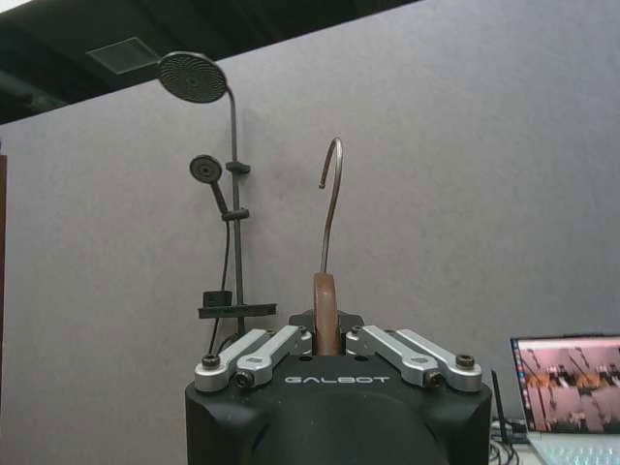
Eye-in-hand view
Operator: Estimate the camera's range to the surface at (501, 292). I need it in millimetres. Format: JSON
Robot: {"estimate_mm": 1178}
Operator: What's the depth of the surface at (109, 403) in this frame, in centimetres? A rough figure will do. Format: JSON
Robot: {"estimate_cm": 162}
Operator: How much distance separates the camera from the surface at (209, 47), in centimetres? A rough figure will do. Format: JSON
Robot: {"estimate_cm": 346}
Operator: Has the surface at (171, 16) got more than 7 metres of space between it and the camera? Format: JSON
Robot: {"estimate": false}
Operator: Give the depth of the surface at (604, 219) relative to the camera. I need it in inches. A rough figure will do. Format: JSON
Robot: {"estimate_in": 44}
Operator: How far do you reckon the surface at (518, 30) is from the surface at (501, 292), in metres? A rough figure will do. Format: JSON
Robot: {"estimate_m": 0.87}
